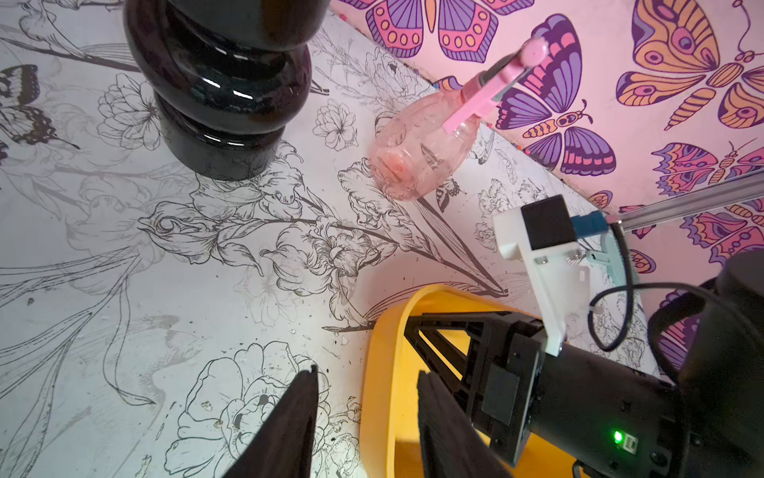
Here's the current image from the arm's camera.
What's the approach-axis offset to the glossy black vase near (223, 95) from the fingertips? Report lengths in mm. 106
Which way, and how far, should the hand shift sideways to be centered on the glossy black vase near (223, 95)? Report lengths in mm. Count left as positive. 82
